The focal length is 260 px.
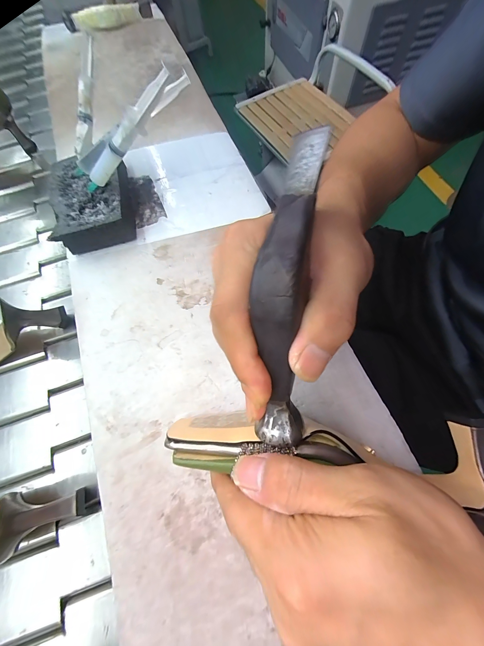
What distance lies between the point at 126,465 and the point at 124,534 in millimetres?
48

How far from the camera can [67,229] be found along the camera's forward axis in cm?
27.3

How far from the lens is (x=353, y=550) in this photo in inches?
3.72

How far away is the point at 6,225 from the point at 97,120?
0.215 meters

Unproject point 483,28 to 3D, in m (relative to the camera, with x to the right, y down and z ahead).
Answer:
(0.184, -0.223, 0.194)

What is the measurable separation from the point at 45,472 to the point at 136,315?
0.622 ft

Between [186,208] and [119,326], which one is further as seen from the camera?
[186,208]

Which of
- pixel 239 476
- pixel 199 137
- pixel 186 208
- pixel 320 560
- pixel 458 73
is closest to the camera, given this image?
pixel 320 560

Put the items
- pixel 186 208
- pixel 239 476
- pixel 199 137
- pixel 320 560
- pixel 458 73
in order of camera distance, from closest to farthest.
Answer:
pixel 320 560 < pixel 239 476 < pixel 458 73 < pixel 186 208 < pixel 199 137

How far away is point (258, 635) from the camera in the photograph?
0.173 meters

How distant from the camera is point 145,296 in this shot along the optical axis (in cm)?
27.3

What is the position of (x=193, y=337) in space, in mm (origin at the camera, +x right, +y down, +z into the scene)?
(-49, 14, 256)

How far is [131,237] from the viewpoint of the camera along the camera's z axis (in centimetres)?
30.0

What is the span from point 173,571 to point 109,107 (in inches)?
24.17

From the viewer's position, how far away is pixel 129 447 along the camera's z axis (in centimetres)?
21.9

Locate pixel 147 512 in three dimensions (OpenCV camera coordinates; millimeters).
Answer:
(-75, 149, 201)

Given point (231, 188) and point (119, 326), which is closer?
point (119, 326)

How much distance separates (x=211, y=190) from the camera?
0.328 meters

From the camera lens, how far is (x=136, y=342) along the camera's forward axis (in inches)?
10.08

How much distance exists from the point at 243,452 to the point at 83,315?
0.727ft

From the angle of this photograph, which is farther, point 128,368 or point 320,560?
point 128,368

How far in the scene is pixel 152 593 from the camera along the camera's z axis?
0.183 metres

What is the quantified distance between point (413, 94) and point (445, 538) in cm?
34.9
